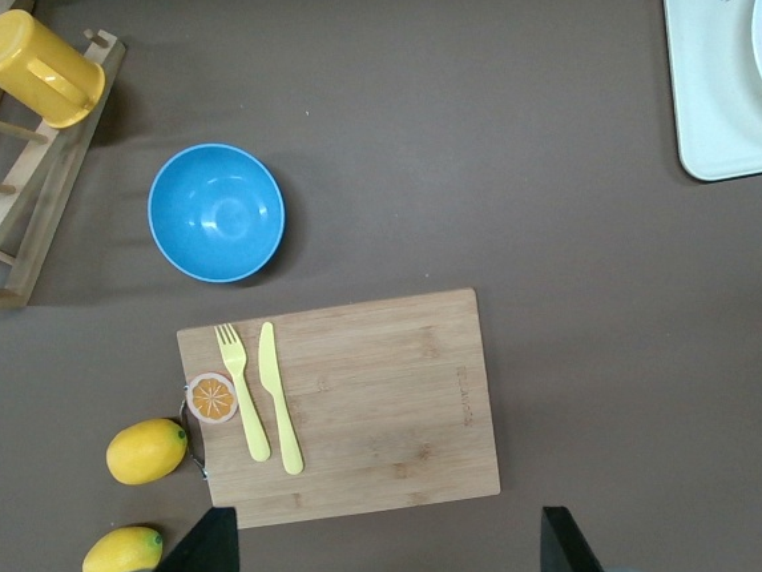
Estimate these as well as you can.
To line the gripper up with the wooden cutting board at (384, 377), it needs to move 0.032 meters left.
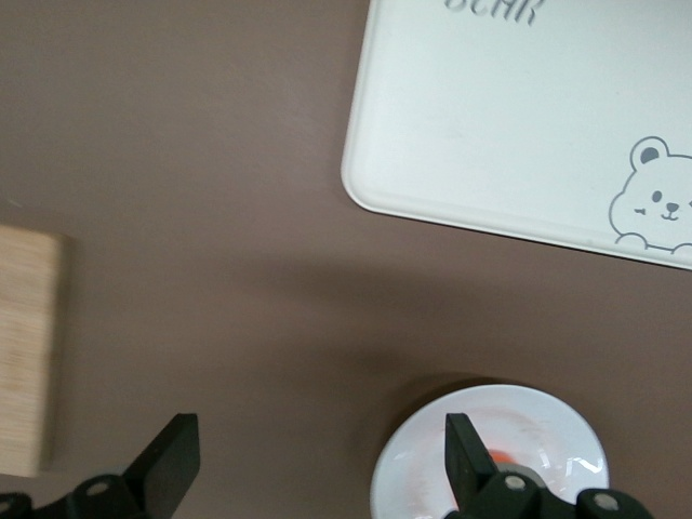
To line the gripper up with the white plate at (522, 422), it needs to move 0.178 meters right.
